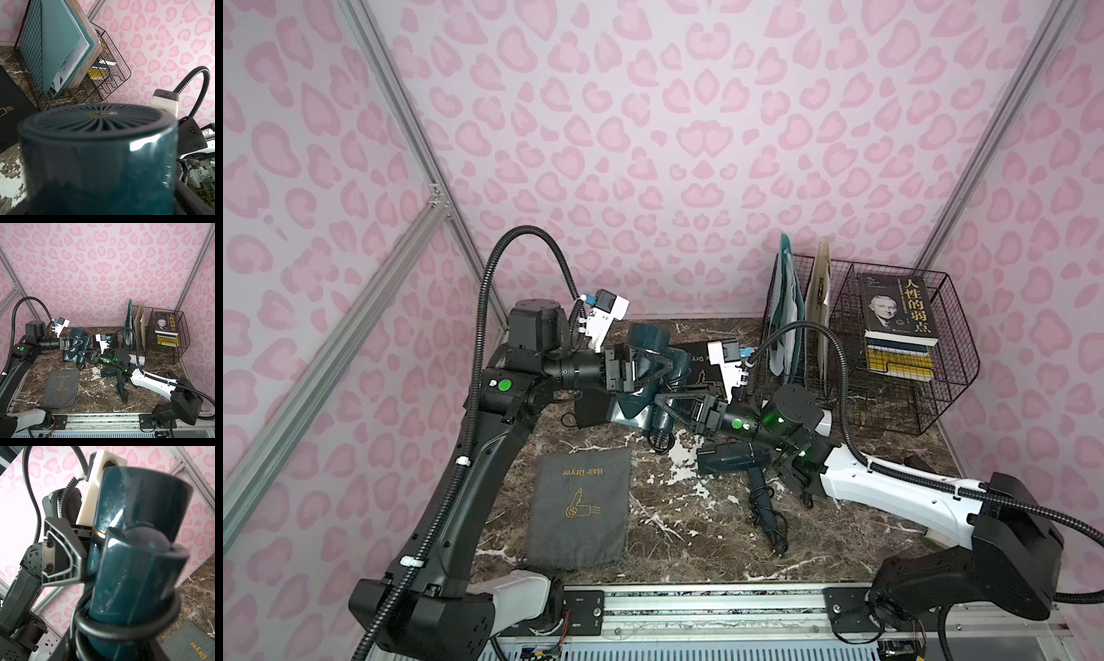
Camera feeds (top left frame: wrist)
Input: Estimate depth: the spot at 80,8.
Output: Roughly 43.3cm
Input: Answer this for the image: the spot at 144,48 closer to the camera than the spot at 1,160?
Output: No
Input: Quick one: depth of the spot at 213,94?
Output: Roughly 63.1cm
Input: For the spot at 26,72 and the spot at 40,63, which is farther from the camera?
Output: The spot at 26,72
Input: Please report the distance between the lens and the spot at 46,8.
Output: Roughly 37.0cm
